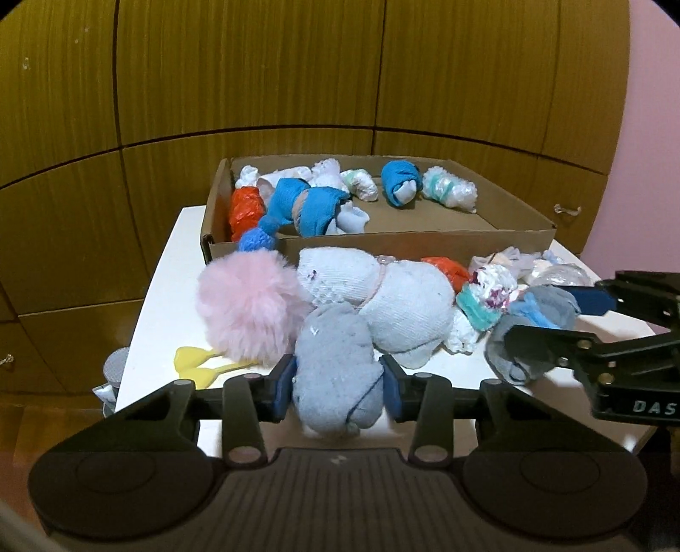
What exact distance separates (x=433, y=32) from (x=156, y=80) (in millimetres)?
324

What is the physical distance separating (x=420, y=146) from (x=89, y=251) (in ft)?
1.578

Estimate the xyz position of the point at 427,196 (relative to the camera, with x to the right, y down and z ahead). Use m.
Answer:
(0.099, -0.104, 0.349)

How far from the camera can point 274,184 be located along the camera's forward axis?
30.3 cm

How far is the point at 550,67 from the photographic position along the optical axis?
0.327 meters

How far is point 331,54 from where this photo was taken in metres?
0.276

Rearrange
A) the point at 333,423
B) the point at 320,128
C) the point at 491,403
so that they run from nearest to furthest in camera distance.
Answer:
1. the point at 491,403
2. the point at 333,423
3. the point at 320,128

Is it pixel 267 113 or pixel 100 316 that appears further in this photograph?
pixel 100 316

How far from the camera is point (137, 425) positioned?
6.2 cm

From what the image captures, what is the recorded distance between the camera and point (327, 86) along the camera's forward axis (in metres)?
0.300

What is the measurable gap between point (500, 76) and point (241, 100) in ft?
1.123

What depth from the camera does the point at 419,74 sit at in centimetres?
31.2

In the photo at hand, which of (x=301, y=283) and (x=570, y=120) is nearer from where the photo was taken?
(x=301, y=283)

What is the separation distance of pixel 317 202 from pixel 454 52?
0.288 meters

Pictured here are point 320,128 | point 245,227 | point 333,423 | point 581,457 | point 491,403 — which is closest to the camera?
point 581,457

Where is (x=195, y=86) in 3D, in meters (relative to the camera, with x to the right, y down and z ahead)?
(-0.155, -0.213, 0.262)

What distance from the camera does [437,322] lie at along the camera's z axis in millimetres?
165

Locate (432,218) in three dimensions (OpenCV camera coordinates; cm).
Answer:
(9.4, -7.1, 31.8)

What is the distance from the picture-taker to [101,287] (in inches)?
15.08

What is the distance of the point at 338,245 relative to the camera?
188mm

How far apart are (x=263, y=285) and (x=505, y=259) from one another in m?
0.181

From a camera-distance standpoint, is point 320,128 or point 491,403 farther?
point 320,128

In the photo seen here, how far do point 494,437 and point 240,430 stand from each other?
0.198 feet
